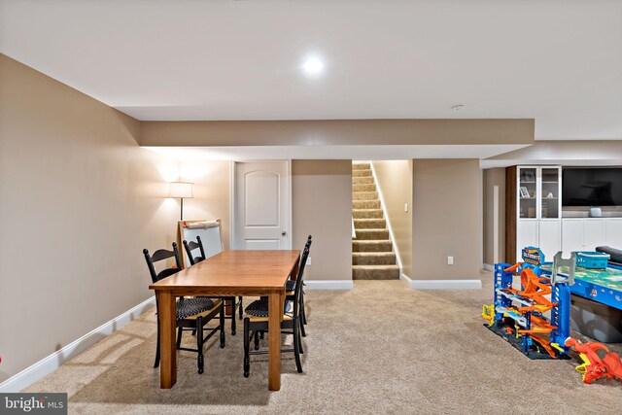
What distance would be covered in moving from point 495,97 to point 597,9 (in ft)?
4.23

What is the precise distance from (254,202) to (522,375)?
3795 millimetres

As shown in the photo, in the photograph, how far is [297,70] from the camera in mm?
2227

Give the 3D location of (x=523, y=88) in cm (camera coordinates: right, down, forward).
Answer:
(182, -101, 257)

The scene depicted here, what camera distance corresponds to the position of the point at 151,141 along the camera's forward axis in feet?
11.7

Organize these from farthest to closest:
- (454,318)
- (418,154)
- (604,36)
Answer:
1. (418,154)
2. (454,318)
3. (604,36)

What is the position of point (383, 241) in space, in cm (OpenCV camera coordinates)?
(137, 64, 567)

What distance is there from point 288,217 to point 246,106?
2050 mm

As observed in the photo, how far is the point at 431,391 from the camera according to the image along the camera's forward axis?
2094mm

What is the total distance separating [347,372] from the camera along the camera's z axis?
233cm

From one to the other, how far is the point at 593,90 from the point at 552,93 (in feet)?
1.03

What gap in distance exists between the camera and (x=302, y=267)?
235cm

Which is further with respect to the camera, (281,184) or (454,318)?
(281,184)

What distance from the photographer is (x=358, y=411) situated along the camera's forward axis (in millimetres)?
1882

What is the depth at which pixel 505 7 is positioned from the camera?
60.0 inches

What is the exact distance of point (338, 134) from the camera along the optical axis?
11.7 feet

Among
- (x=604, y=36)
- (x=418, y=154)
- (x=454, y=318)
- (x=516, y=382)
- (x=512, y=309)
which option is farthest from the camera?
(x=418, y=154)

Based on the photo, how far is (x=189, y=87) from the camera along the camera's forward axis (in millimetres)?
2561

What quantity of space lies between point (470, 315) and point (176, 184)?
408cm

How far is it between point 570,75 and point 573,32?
2.44 ft

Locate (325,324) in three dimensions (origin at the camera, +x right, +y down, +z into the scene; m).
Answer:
(0.15, 1.28, 3.29)

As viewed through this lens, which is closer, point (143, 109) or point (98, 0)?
point (98, 0)

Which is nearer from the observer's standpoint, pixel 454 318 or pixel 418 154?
pixel 454 318
